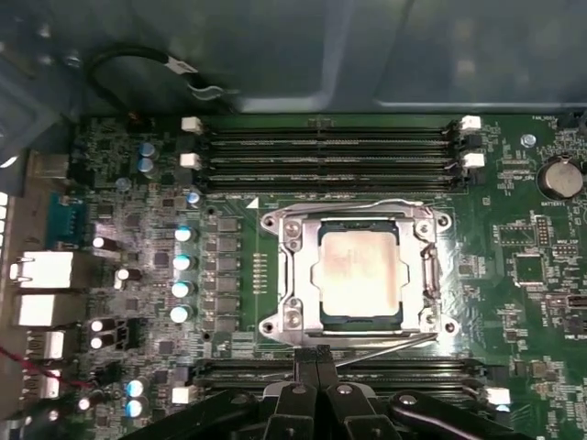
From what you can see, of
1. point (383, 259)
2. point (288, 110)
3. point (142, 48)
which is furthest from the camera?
point (288, 110)

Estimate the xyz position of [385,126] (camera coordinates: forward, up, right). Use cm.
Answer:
(20.4, 5.5, 5.3)

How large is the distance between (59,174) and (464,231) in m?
0.211

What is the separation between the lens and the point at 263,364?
183 millimetres

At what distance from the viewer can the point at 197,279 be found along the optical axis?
0.193 meters

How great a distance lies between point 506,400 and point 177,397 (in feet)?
0.497

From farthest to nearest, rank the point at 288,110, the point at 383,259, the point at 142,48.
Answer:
the point at 288,110, the point at 383,259, the point at 142,48

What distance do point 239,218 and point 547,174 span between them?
0.168 meters

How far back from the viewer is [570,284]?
192 mm

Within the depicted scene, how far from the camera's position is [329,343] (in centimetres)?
18.6

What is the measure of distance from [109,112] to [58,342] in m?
0.125

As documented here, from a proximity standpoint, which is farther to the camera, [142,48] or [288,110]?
[288,110]

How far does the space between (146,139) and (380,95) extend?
13.2 cm

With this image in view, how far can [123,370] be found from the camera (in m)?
0.185

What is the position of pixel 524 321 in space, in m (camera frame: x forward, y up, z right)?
(0.189, -0.051, 0.122)

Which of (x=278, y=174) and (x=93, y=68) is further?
(x=278, y=174)

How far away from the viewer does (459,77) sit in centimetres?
17.6

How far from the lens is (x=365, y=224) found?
19.6 centimetres

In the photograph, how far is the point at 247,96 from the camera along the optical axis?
0.657 feet

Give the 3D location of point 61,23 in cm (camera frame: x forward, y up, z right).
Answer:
(13.7, 7.6, -8.7)

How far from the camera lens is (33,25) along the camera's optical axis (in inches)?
5.29

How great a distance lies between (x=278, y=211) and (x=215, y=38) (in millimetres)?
88

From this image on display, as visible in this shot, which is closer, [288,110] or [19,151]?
[19,151]
